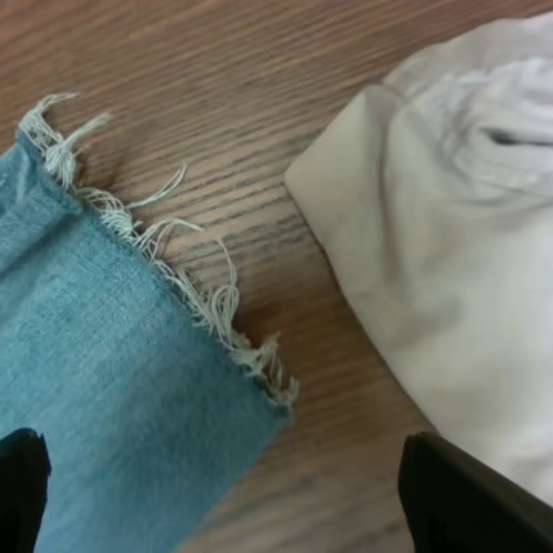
- Lateral shift needed to align the end effector with the frayed hem?
- left 0.4 centimeters
- find the forward offset of the frayed hem from the fingertips along the tool axis
- approximately 8.6 centimeters
